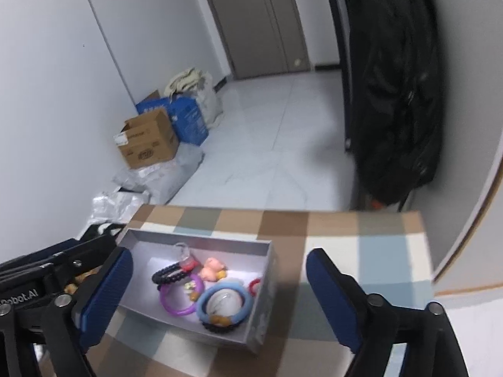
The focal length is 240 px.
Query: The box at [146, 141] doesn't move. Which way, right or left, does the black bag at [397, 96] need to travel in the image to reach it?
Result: Left.
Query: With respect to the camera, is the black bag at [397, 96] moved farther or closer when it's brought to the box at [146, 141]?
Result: Farther.
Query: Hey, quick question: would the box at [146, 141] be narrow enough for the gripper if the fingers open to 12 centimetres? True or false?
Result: False.
